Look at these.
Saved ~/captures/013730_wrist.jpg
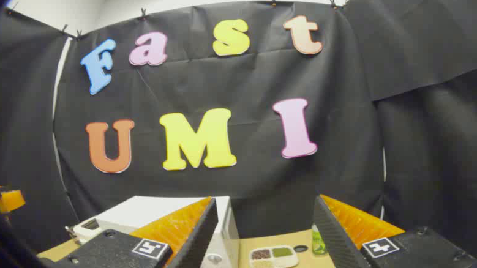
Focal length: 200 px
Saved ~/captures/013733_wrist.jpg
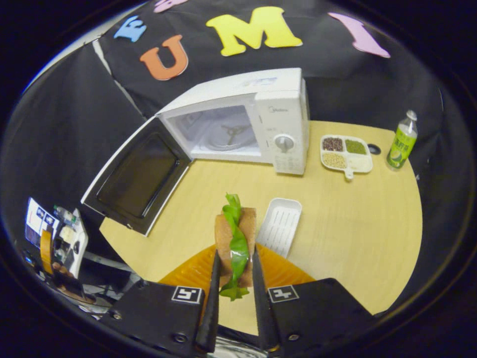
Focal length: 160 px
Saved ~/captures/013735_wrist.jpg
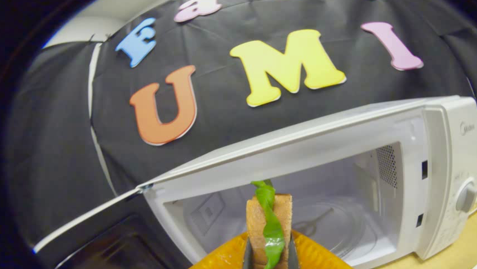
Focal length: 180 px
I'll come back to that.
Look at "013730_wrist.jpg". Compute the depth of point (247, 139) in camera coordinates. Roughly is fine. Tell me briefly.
The distance between the lens and point (247, 139) is 93 cm.
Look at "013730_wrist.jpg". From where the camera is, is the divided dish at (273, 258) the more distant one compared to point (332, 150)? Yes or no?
no
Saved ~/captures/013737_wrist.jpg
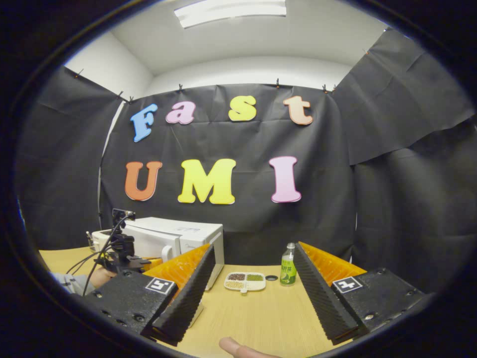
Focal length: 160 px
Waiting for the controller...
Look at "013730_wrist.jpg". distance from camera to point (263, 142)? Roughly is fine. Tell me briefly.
Measured from the camera, point (263, 142) is 92 cm away.
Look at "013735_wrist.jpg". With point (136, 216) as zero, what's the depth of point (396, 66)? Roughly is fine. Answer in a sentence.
Point (396, 66) is more remote from the camera than point (136, 216) by 27 cm.
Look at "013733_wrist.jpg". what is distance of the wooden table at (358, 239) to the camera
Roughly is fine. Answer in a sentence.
Seen from the camera, the wooden table at (358, 239) lies at a depth of 25 cm.
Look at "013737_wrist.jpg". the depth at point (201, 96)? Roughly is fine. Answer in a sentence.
From where the picture was taken, point (201, 96) is about 106 cm away.
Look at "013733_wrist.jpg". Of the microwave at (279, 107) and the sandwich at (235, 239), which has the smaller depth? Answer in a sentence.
Comparing how far the microwave at (279, 107) and the sandwich at (235, 239) are from the camera, the nearer is the sandwich.
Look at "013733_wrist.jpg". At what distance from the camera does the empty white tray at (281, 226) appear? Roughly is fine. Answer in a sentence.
The empty white tray at (281, 226) appears at a camera distance of 33 cm.
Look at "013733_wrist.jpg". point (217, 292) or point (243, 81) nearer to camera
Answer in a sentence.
Looking at point (217, 292) and point (243, 81), what sits nearer the lens is point (217, 292).
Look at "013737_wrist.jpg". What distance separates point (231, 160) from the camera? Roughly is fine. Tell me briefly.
The picture puts point (231, 160) at a depth of 99 cm.
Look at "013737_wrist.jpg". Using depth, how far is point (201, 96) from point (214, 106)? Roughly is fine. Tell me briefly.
Straight-line distance, point (201, 96) to point (214, 106): 18 cm.
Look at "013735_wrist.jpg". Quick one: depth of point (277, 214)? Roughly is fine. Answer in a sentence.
Seen from the camera, point (277, 214) lies at a depth of 12 cm.
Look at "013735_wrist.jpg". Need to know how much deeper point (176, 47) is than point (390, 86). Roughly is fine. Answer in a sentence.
The depth of point (176, 47) exceeds that of point (390, 86) by 15 cm.
